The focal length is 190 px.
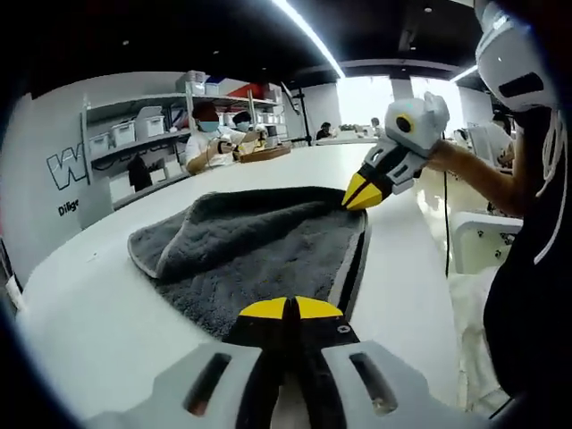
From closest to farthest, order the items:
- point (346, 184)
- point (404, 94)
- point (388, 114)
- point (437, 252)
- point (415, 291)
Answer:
1. point (415, 291)
2. point (437, 252)
3. point (388, 114)
4. point (346, 184)
5. point (404, 94)

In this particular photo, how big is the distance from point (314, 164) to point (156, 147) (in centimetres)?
308.0

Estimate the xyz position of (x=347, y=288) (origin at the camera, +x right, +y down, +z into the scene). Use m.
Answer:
(0.051, 0.064, 0.149)

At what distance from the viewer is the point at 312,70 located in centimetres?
432.1

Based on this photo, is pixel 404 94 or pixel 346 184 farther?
pixel 404 94

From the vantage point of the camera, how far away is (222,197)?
0.956 ft

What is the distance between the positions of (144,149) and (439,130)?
3.388 metres

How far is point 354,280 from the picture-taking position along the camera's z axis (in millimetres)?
159

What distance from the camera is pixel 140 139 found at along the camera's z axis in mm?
1718

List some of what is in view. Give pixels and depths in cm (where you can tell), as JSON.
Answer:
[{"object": "grey towel", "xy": [259, 246], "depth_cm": 22.5}, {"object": "white chair", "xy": [478, 246]}, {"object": "white table", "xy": [107, 313]}]

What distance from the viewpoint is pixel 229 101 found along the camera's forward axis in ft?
10.543

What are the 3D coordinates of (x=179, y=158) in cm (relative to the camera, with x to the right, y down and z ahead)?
(-177.3, -89.3, 259.4)

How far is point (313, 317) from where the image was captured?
82 millimetres

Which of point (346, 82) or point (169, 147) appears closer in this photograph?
point (169, 147)

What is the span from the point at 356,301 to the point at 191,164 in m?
1.674

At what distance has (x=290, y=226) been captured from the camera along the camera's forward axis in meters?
0.251

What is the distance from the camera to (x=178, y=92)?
2419mm

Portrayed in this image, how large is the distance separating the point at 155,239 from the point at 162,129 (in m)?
2.470
